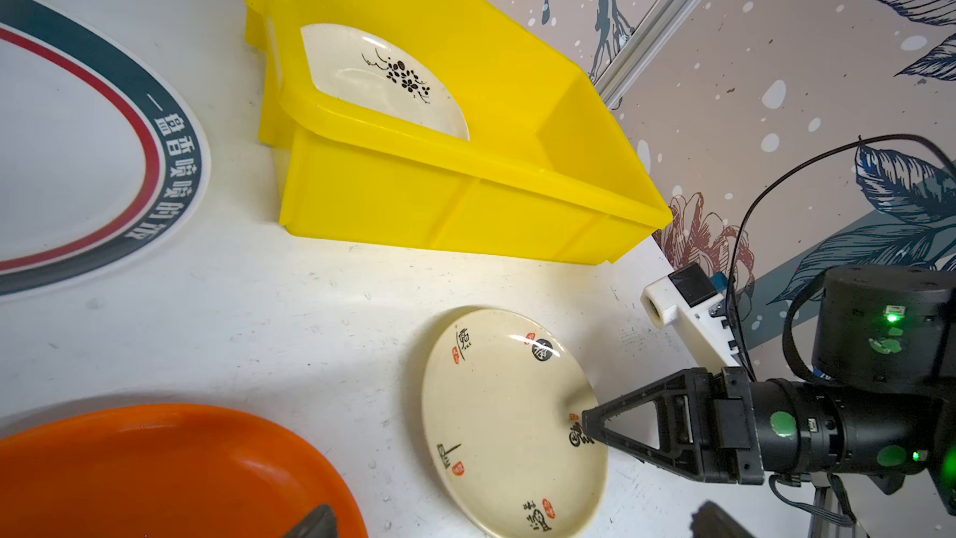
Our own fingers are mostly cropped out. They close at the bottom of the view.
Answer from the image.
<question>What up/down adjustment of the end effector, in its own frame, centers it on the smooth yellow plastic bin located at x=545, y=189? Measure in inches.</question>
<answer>1.7 in up.</answer>
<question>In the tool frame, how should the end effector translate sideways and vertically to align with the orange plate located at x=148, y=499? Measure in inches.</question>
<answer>5.3 in left / 1.2 in down.</answer>
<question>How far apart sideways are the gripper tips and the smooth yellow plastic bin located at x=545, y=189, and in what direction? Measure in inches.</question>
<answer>1.1 in right.</answer>
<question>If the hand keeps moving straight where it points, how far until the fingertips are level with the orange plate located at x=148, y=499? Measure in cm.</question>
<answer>Approx. 3.1 cm.</answer>
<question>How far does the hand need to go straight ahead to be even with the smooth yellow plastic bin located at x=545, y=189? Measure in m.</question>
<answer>Approx. 0.211 m.</answer>
